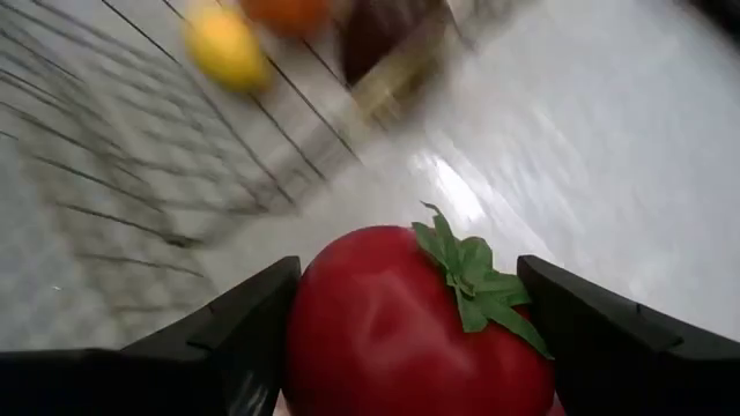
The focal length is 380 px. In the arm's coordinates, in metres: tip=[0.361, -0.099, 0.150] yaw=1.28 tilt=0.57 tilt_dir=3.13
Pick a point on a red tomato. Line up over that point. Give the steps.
Red tomato: pixel (416, 329)
Spot straight below the gripper: (413, 275)
Error right in the picture ≈ 0.002 m
Error up in the picture ≈ -0.012 m
Picture right, in the arm's axes = (cos(yaw), sin(yaw)) = (cos(1.28), sin(1.28)) = (0.287, 0.958)
Picture up, in the arm's axes = (-sin(yaw), cos(yaw)) = (-0.958, 0.287)
Move = error right · picture right + error up · picture up = 0.002 · (0.287, 0.958) + (-0.012) · (-0.958, 0.287) = (0.012, -0.002) m
Target = tip + move = (0.361, -0.099) + (0.012, -0.002) = (0.373, -0.101) m
Length of the move = √(0.012² + (-0.002)²) = 0.012 m
Already lined up (within 0.02 m)? 0.012 < 0.02, so yes
